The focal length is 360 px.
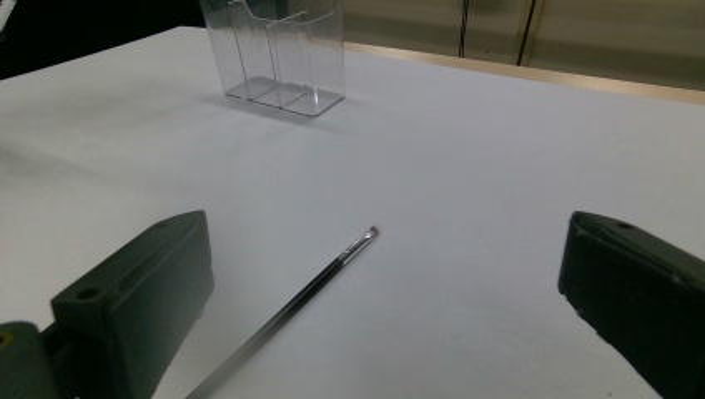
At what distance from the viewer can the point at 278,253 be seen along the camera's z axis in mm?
213

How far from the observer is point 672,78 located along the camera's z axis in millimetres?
1189

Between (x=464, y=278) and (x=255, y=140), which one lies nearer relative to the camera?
(x=464, y=278)

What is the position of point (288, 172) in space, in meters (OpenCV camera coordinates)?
(-0.048, -0.020, 0.277)

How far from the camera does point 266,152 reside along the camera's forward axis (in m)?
0.30

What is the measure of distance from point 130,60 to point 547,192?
547 millimetres

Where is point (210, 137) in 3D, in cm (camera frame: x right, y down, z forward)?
(-12.7, -5.5, 32.5)

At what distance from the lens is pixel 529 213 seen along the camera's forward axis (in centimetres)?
23.1

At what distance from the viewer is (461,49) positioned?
1.46m

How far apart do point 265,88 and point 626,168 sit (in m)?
0.31

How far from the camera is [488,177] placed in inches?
10.37

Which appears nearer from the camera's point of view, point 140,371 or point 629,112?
point 140,371

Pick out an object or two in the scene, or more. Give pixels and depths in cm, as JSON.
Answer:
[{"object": "organizer", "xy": [278, 54], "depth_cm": 32.1}, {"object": "thin black brush", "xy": [290, 313], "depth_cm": 18.1}]

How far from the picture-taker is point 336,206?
244 mm

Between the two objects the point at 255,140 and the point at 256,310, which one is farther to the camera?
the point at 255,140

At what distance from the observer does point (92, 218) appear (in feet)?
0.80

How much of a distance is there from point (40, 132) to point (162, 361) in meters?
0.39

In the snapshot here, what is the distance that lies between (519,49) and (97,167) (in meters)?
1.48
